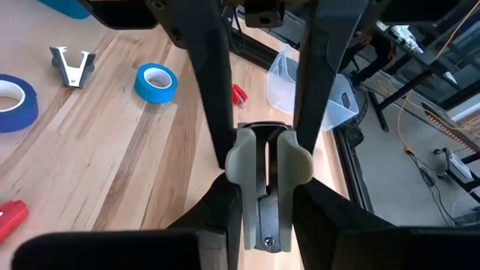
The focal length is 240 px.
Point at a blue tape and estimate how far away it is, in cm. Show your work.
Location: (19, 115)
Opposite edges: (19, 78), (19, 130)
Span in pixels = 130 - 78 = 52 px
Actual span: about 5.8 cm
Depth = focal length * actual span / span in pixels = 240 * 5.8 / 52 = 26.8 cm
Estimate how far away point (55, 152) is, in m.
0.268
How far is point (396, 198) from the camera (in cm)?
216.2
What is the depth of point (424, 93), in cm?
395.5
